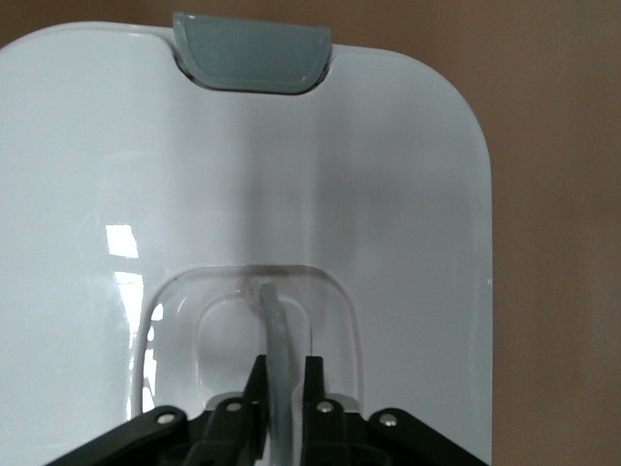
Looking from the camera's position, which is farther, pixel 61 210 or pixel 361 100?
pixel 361 100

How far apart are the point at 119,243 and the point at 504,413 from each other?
0.369 meters

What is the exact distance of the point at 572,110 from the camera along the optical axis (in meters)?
0.365

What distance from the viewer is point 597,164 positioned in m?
0.370

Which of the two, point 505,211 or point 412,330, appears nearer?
point 412,330

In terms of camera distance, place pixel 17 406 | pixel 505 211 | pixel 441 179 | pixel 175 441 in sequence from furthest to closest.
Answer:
pixel 505 211 > pixel 441 179 > pixel 17 406 > pixel 175 441

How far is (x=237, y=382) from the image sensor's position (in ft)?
0.560

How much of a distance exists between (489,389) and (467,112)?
0.464 feet

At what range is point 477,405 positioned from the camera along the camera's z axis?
0.188 meters

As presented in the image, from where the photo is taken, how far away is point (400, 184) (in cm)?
18.2

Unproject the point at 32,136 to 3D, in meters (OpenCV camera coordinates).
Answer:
(-0.111, -0.040, 0.147)

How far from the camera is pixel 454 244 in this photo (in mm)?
187

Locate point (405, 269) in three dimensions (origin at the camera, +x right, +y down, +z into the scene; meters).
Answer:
(0.044, 0.015, 0.182)

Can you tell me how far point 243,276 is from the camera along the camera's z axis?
0.557 feet

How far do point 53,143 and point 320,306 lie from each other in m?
0.131

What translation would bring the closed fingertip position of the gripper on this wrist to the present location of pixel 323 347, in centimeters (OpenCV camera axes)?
(1.5, -1.1, 1.2)

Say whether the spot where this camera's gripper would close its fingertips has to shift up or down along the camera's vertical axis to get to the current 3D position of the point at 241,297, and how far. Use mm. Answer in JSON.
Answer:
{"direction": "up", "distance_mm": 35}

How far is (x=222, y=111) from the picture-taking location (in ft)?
0.540

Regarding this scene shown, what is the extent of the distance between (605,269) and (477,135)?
29.1cm

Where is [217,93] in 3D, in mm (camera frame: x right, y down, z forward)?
(-42, -63, 164)

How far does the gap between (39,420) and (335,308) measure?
12.8cm

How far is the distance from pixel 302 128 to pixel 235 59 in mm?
41

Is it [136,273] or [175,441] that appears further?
[136,273]

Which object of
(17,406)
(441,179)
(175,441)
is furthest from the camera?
(441,179)

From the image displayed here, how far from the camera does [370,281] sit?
178mm

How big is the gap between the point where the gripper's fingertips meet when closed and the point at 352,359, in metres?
0.032

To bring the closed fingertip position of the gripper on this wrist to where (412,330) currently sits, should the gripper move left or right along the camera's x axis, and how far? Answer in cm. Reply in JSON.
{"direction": "right", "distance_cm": 5.8}
